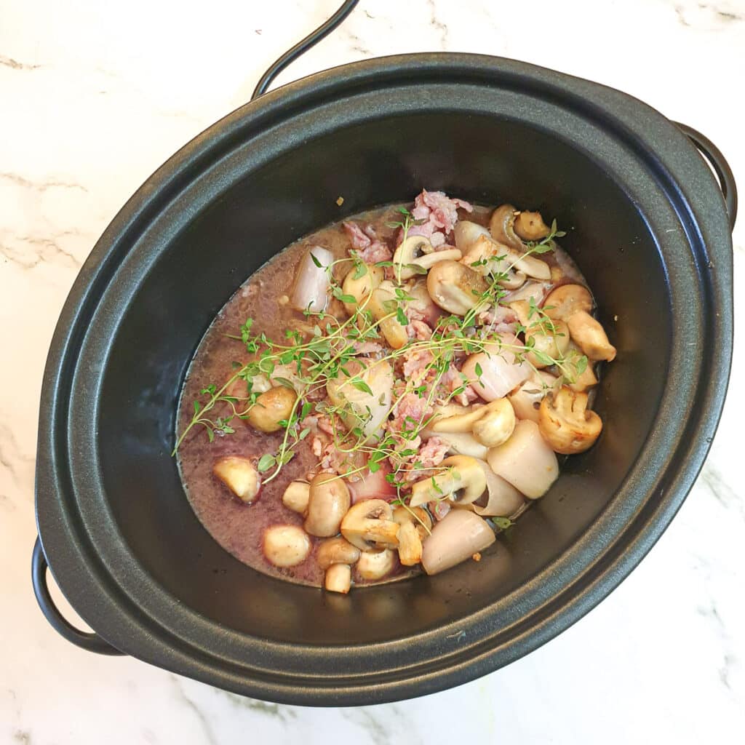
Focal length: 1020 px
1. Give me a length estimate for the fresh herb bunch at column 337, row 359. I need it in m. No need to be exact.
0.21 m
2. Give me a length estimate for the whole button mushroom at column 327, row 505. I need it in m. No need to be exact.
0.03 m
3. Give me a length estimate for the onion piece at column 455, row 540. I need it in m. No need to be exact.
0.04 m
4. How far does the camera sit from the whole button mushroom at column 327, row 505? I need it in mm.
529 mm
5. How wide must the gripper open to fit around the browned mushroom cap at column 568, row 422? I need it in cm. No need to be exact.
3 cm
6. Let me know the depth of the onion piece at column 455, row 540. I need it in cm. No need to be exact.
53 cm
